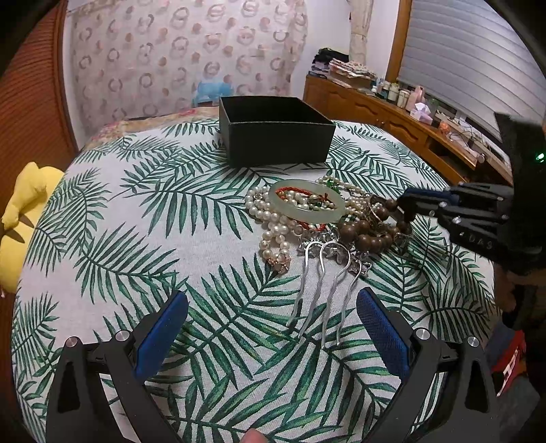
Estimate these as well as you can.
Give the 3D distance separating the point at x=145, y=94 and the point at x=292, y=66. [cm]
Approximately 148.5 cm
From this vantage point, how far off is the point at x=281, y=213? [cm]
Approximately 17.3 cm
So how far is the point at x=433, y=242 from the point at x=197, y=87? [cm]
Approximately 214.7 cm
Is the point at x=197, y=87 farther from the camera than the point at x=386, y=143? (Y/N)
Y
which one closer to camera, the point at x=433, y=242 or the point at x=292, y=66?
The point at x=433, y=242
Quick one: the point at x=145, y=94 or the point at x=399, y=157, which is farther out from the camera?
The point at x=145, y=94
Between the point at x=386, y=143 and the point at x=281, y=213, what's the distance? [cm]
Approximately 34.4 cm
